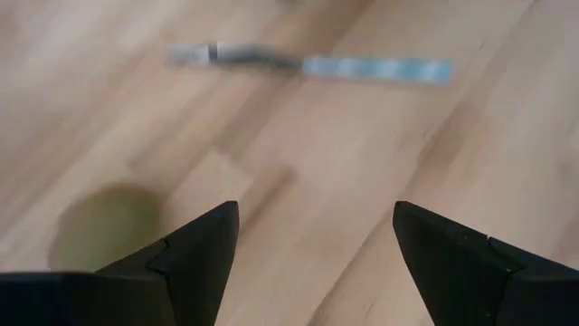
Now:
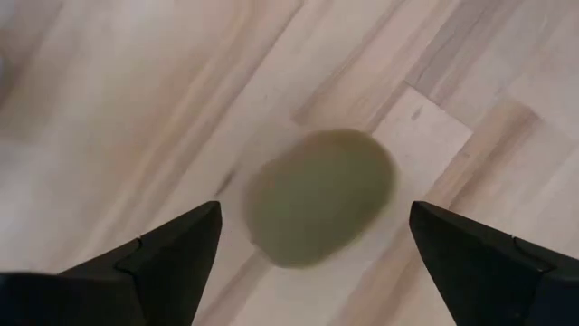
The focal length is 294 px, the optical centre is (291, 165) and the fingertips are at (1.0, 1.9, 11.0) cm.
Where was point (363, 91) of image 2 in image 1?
[180, 149]
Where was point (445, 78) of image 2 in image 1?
[240, 139]
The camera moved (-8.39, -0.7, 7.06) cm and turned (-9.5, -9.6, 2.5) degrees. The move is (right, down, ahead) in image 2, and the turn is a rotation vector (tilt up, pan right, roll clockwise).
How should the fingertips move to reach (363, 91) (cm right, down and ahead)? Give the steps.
Same point in image 1: (180, 149)
Lens distortion: small
With the camera's turn undone = (180, 149) rotated by (9.5, 9.6, -2.5) degrees = (230, 105)
Shift in x = 230 - 363 = -133 px
Pixels from centre = 230 - 291 = -61 px
Depth = (focal length × move right - pixels from centre × move ahead) / shift = (294 × (-8.39) - (-61) × 7.06) / (-133) = (-2466.66 - (-430.66)) / (-133) = -2036 / (-133) = 15.3 cm
Right of the camera = (x - centre x) × depth / focal length = (363 - 291) × 15.3 / 294 = 3.7 cm
Down from the camera = (y - centre y) × depth / focal length = (91 - 165) × 15.3 / 294 = -3.9 cm
Offset = (right, down, depth) - fingertips = (3.7, -3.9, 15.3) - (1.0, 1.9, 11.0) = (2.7, -5.8, 4.3) cm
Would the fingertips close on that exact spot? no
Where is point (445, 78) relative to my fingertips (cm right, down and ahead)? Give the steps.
Same point in image 1: (240, 139)
Lens distortion: small
With the camera's turn undone = (240, 139) rotated by (9.5, 9.6, -2.5) degrees = (287, 91)
Shift in x = 287 - 445 = -158 px
Pixels from centre = 287 - 291 = -4 px
Depth = (focal length × move right - pixels from centre × move ahead) / shift = (294 × (-8.39) - (-4) × 7.06) / (-158) = (-2466.66 - (-28.24)) / (-158) = -2438.42 / (-158) = 15.4 cm
Right of the camera = (x - centre x) × depth / focal length = (445 - 291) × 15.4 / 294 = 8.1 cm
Down from the camera = (y - centre y) × depth / focal length = (78 - 165) × 15.4 / 294 = -4.6 cm
Offset = (right, down, depth) - fingertips = (8.1, -4.6, 15.4) - (1.0, 1.9, 11.0) = (7.1, -6.5, 4.4) cm
Would the fingertips close on that exact spot? no
